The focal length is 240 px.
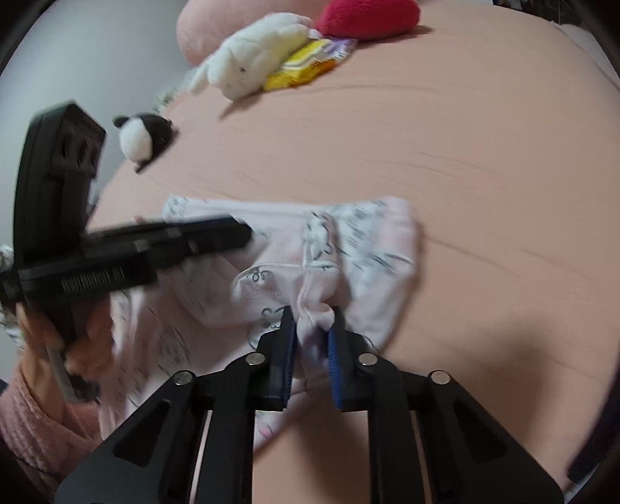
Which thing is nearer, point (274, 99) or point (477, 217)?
point (477, 217)

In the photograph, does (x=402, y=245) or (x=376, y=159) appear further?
(x=376, y=159)

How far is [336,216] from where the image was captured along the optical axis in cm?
13.7

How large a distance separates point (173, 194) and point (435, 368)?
349 millimetres

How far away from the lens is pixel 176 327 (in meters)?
0.146

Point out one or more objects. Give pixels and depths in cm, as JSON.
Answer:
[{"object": "garment", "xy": [368, 252], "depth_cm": 11.8}, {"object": "small panda plush", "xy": [141, 136], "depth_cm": 39.0}]

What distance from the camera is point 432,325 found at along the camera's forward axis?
101 mm

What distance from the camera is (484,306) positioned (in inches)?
3.60

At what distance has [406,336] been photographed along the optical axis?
104mm

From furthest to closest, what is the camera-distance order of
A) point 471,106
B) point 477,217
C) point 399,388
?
1. point 471,106
2. point 477,217
3. point 399,388

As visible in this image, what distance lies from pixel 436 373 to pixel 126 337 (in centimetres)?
20.2

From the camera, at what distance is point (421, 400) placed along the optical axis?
0.064 m

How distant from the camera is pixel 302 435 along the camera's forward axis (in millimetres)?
102

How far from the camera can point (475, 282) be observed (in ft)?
0.322

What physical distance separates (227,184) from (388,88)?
0.645ft

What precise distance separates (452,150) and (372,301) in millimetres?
120

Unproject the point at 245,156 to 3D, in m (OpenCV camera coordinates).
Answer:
(-0.068, -0.109, 0.239)

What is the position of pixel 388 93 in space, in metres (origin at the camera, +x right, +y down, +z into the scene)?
(0.080, -0.163, 0.189)
